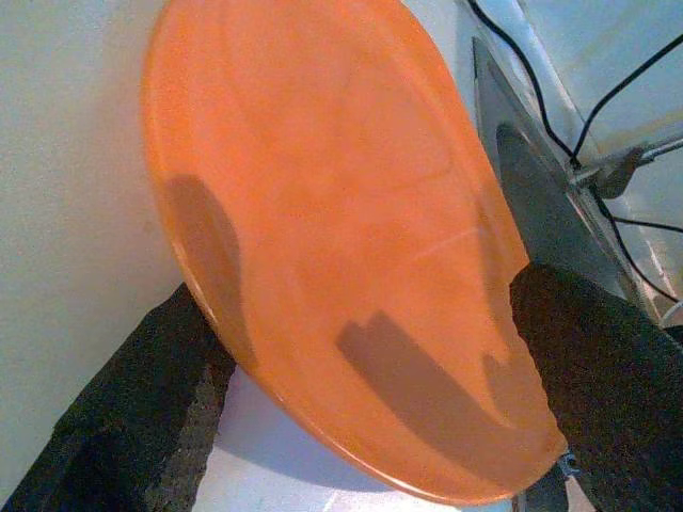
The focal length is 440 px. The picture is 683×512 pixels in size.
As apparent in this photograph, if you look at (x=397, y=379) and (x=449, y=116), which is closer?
(x=397, y=379)

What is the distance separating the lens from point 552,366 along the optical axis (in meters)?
0.086

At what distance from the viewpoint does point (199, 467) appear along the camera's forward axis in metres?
0.073

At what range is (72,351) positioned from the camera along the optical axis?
8.3cm

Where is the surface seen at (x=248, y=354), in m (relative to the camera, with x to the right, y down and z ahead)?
(-0.017, 0.017, 0.080)

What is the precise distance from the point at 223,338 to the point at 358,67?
0.145 metres

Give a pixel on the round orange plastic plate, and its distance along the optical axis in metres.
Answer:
[319, 213], 0.128 metres

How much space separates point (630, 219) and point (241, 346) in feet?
2.413

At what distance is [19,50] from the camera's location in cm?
9.1

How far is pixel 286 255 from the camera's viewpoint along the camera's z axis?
0.110 m

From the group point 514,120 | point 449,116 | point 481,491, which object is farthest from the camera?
point 514,120

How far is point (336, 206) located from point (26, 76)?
8.2 centimetres

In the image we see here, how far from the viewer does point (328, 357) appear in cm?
10.6

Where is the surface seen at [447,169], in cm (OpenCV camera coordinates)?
(5.3, -4.6, 22.1)

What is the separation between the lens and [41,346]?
80 millimetres

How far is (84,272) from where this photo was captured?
0.088 m

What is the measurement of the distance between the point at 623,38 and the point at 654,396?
53.2 cm

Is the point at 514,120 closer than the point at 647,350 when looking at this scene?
No
